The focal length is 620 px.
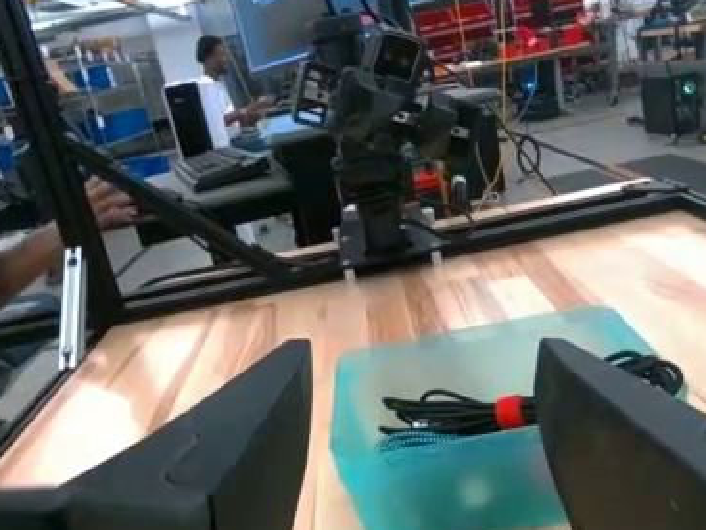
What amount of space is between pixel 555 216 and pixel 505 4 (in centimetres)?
453.8

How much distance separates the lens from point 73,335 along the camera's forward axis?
701 mm

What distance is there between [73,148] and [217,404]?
0.735 m

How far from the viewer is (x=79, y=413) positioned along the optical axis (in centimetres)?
57.4

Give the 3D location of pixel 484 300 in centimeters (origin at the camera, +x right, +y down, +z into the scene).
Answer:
(13.4, 3.6, 62.7)

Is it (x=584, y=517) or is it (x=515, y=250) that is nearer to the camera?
(x=584, y=517)

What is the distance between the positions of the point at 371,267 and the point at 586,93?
5178 millimetres

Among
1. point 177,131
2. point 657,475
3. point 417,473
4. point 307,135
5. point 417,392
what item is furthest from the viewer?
point 177,131

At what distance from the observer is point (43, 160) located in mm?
722

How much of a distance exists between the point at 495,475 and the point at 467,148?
1.217ft

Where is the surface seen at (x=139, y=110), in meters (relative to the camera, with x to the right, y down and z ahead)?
(-1.772, -1.284, 5.145)

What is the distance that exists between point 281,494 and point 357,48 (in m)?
0.610

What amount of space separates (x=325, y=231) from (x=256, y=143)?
378 millimetres

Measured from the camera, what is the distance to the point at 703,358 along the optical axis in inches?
17.49

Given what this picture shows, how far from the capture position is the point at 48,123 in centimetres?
71.4

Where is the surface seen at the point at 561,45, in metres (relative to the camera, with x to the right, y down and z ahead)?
(1.666, -1.757, 4.868)

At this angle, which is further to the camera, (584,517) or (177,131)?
(177,131)

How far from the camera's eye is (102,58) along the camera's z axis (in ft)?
16.246

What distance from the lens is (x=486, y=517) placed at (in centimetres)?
32.0

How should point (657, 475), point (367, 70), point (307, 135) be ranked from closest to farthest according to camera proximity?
point (657, 475)
point (367, 70)
point (307, 135)

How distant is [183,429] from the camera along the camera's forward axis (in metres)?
0.071

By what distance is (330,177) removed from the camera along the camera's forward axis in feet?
3.846

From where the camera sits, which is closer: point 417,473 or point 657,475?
point 657,475
